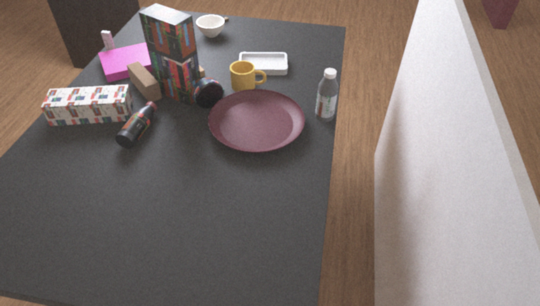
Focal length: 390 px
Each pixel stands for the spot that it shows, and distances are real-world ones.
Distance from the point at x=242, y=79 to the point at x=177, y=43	22.2 centimeters
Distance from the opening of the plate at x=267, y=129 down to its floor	2.2 centimeters
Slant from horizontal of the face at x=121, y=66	0 deg
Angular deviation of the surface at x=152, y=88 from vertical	1 deg
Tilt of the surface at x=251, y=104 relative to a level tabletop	1 deg
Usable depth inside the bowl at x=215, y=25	4.7 centimeters
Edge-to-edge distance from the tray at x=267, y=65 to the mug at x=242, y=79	2.4 centimeters
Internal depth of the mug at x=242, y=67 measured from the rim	6.4 centimeters
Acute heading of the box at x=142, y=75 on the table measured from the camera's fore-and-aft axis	38 deg
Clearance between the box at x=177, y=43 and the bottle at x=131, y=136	7.3 centimeters
